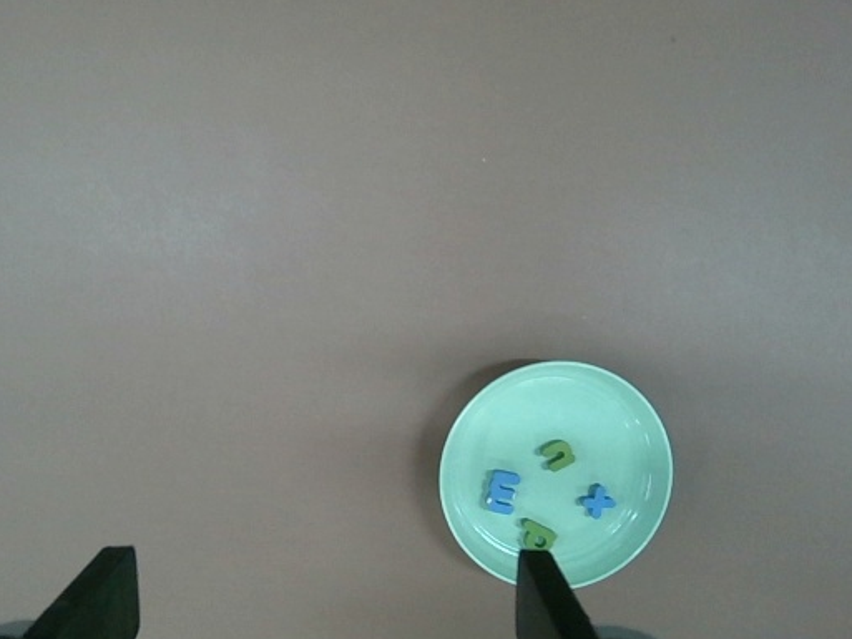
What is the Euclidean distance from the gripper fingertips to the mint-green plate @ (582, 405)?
44.2 cm.
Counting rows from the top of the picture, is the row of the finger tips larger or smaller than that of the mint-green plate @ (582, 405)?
Larger.
